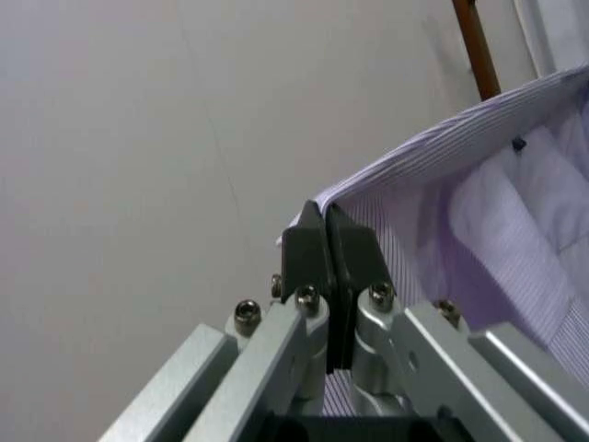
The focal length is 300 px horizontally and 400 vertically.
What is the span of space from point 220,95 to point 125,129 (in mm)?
215

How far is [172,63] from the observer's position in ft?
2.25

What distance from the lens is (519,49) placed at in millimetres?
1001

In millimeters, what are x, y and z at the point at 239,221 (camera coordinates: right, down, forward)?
(-121, -2, 700)

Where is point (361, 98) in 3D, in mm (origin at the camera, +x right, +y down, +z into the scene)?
(191, -255, 820)

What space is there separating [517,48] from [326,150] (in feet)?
2.52

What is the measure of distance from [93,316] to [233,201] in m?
0.33

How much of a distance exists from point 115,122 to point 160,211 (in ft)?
0.56

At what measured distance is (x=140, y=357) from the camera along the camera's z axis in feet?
2.01

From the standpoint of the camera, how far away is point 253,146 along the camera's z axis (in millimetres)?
726

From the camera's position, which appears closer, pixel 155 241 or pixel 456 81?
pixel 155 241

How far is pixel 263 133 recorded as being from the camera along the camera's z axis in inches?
28.95

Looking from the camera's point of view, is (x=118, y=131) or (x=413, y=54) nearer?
(x=118, y=131)

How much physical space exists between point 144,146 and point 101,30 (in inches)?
8.23

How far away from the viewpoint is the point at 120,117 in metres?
0.64

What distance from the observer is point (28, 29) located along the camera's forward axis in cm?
60.4

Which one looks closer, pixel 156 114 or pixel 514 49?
pixel 156 114

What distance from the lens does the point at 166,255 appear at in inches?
25.46

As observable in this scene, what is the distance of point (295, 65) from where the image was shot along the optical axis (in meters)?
0.77

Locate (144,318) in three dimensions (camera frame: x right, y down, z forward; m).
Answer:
(-0.307, 0.150, 0.622)

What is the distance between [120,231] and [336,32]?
0.66m
